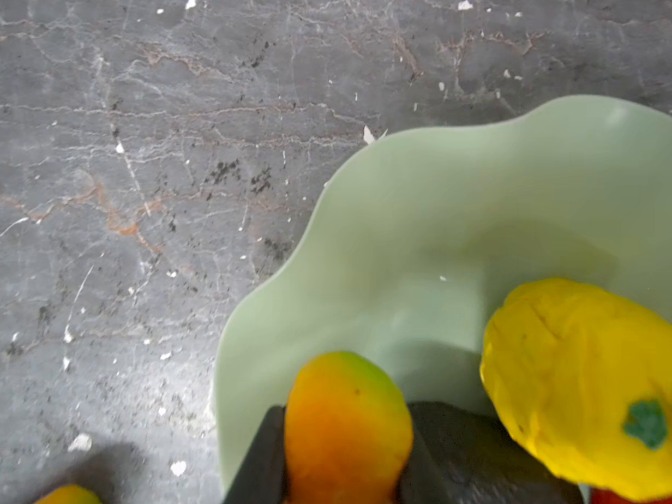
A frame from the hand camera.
Would at least one of these be false in the camera view: 'the yellow fruit @ (x=597, y=380) is left of the gripper', 'the gripper is right of the yellow fruit @ (x=597, y=380)'? yes
Before grasping, the arm should get the yellow fruit @ (x=597, y=380) into the image centre. Should the camera yaw left or right? right
